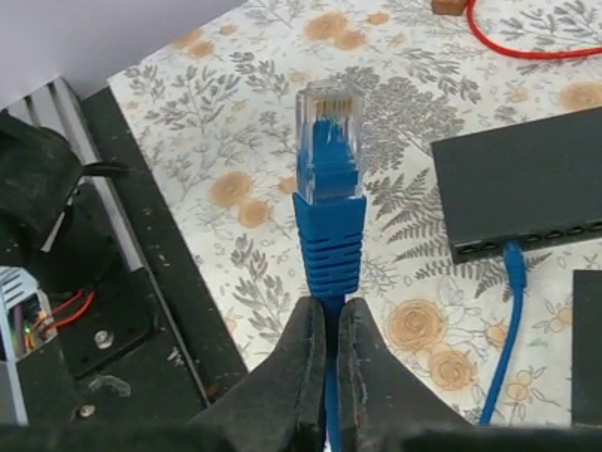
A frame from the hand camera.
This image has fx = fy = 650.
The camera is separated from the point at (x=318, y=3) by 0.70 m.
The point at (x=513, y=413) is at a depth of 0.38 m.
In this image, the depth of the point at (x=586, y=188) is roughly 0.43 m.
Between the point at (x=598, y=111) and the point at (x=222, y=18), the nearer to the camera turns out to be the point at (x=598, y=111).
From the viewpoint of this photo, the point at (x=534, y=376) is 0.39 m away.
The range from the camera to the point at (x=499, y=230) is 0.43 m.
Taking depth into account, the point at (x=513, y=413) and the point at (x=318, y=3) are 0.49 m apart.
